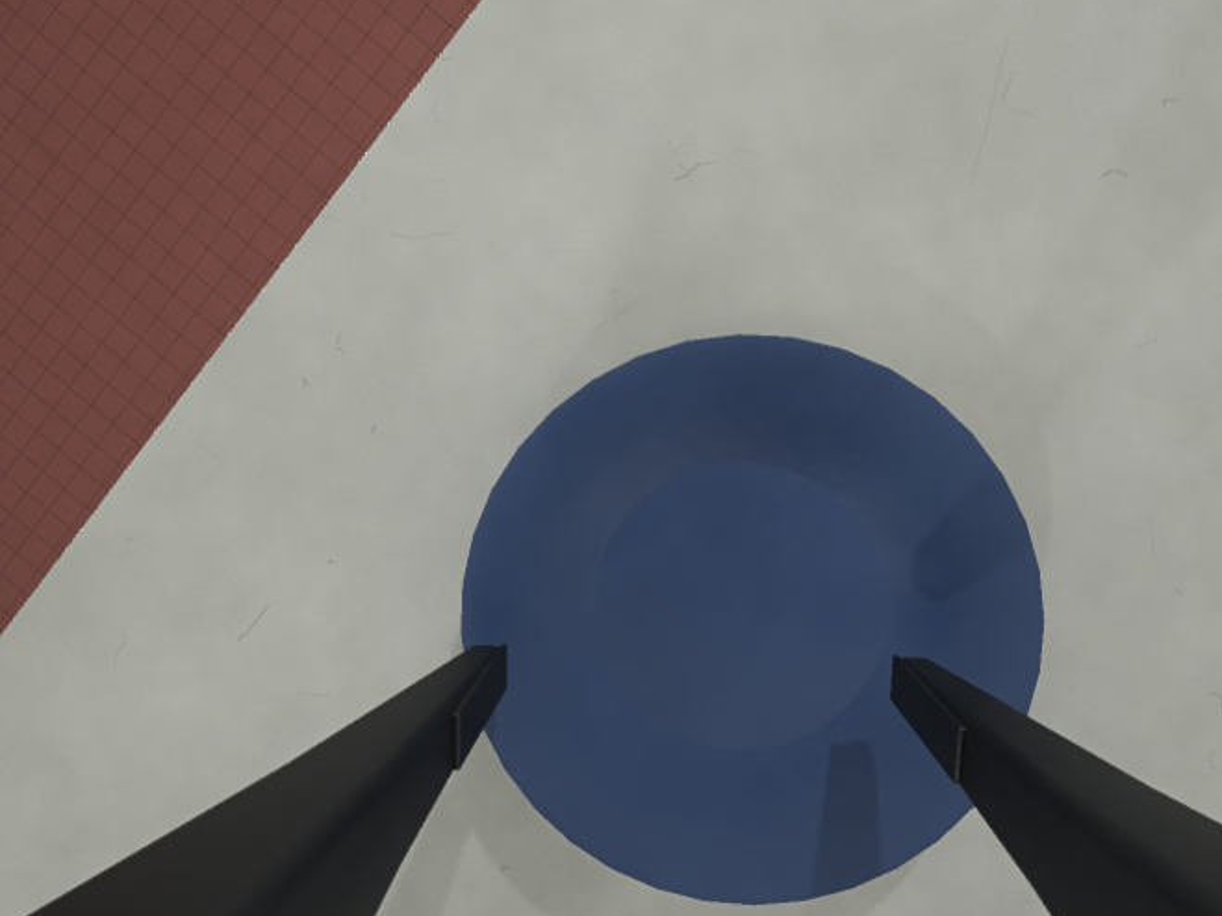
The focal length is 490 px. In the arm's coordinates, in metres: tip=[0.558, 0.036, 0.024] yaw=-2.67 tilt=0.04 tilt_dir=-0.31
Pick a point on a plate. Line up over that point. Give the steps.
Plate: pixel (746, 614)
Where the gripper would land: (696, 637)
Gap right in the image ≈ 0.015 m
Gap up in the image ≈ 0.008 m
Image right, in the arm's axes = (cos(yaw), sin(yaw)) = (cos(-2.67), sin(-2.67)) = (-0.891, -0.454)
Image up, in the arm's axes = (-sin(yaw), cos(yaw)) = (0.454, -0.891)
Move = gap right · image right + gap up · image up = 0.015 · (-0.891, -0.454) + 0.008 · (0.454, -0.891) = (-0.010, -0.014) m
Goal = tip + move = (0.558, 0.036) + (-0.010, -0.014) = (0.548, 0.022) m
Length of the move = √((-0.010)² + (-0.014)²) = 0.017 m
Lined up before the move (within 0.02 m)? 0.017 < 0.02, so yes
